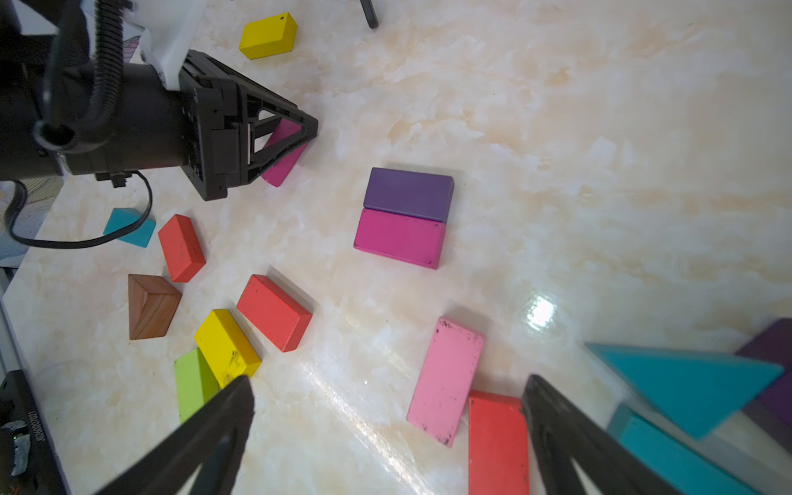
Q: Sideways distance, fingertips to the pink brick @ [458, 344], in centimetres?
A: For the pink brick @ [458, 344]: 4.1cm to the right.
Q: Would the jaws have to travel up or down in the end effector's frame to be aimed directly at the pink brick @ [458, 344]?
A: To aim directly at the pink brick @ [458, 344], the end effector must shift, in its own frame, down.
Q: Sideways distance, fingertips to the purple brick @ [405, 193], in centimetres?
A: For the purple brick @ [405, 193]: 1.1cm to the right.
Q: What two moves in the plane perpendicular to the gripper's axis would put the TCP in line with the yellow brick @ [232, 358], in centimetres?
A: The alignment correction needed for the yellow brick @ [232, 358] in the gripper's own frame is 12.4cm to the left and 9.1cm down.
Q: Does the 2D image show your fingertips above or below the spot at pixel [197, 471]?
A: In the 2D image, the fingertips are above the spot at pixel [197, 471].
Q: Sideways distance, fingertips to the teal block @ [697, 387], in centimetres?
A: For the teal block @ [697, 387]: 12.5cm to the right.
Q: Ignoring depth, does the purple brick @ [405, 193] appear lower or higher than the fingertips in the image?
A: The purple brick @ [405, 193] is higher in the image.
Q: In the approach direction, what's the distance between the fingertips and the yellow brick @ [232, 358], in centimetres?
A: About 9.4cm, forward only.
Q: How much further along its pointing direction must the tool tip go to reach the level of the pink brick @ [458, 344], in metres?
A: That'd be 0.057m.
